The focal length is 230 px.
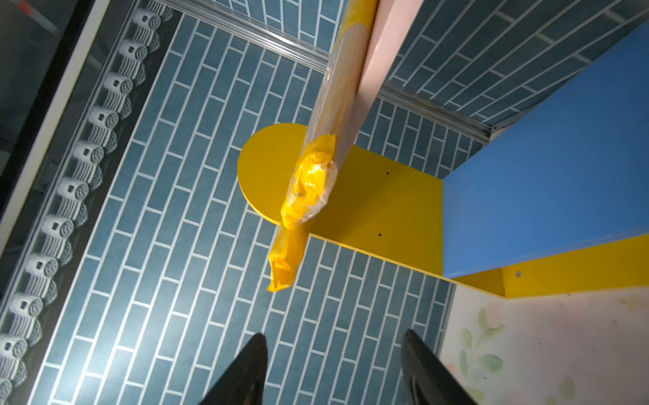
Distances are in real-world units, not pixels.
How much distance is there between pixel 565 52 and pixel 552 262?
0.343 meters

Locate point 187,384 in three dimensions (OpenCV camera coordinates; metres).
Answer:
(-0.316, 0.359, 0.508)

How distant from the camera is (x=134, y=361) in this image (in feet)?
1.617

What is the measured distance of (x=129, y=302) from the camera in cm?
49.5

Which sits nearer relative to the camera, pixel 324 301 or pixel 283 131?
pixel 283 131

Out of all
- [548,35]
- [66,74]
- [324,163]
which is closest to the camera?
[324,163]

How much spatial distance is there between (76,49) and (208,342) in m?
1.929

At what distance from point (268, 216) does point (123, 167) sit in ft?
1.303

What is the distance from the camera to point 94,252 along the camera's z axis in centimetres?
48.8

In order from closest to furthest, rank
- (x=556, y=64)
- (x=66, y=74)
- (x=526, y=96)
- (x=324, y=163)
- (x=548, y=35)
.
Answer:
1. (x=324, y=163)
2. (x=548, y=35)
3. (x=556, y=64)
4. (x=526, y=96)
5. (x=66, y=74)

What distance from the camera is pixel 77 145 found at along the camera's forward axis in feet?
1.617

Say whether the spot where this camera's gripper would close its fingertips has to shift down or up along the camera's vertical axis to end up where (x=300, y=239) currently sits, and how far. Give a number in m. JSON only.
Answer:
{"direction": "up", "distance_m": 0.027}

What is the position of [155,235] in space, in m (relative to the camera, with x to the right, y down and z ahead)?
(-0.385, 0.049, 0.508)

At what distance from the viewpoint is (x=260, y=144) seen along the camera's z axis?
408mm

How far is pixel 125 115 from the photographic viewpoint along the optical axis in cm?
51.1

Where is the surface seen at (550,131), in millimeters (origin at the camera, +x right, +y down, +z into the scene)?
(287, -98, 298)

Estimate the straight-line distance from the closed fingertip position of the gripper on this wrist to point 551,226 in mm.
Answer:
309

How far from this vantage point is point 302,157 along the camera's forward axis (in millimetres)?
131

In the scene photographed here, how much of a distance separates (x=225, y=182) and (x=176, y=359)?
0.382 meters

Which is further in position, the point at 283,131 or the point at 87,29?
the point at 87,29

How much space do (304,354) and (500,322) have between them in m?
0.422

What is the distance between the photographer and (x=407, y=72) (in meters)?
0.553

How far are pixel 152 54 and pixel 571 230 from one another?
807mm

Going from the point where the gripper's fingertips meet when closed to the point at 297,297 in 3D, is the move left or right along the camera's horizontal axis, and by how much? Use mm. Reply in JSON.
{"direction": "left", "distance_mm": 77}

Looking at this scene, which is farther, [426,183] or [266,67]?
[266,67]

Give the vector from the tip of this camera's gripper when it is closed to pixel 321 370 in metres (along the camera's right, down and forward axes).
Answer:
(-0.019, 0.311, 0.464)

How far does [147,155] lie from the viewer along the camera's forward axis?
0.514 m
